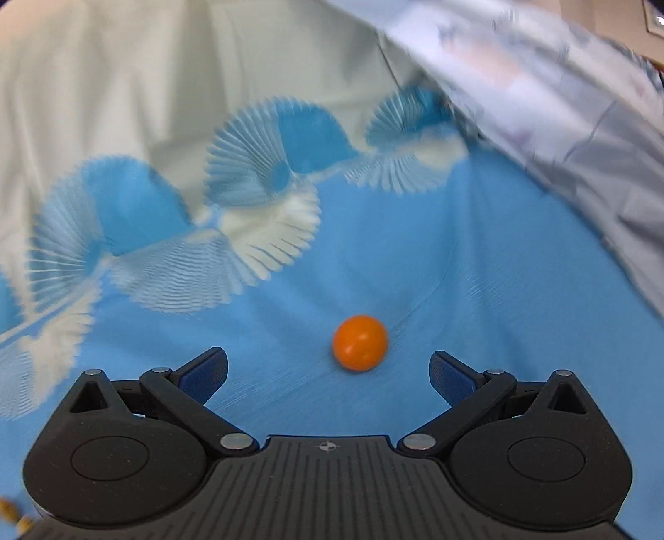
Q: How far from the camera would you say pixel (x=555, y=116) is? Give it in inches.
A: 11.0 in
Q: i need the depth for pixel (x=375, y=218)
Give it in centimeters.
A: 31.8 cm
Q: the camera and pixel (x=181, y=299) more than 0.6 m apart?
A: No
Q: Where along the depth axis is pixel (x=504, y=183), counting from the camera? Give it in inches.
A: 13.5 in
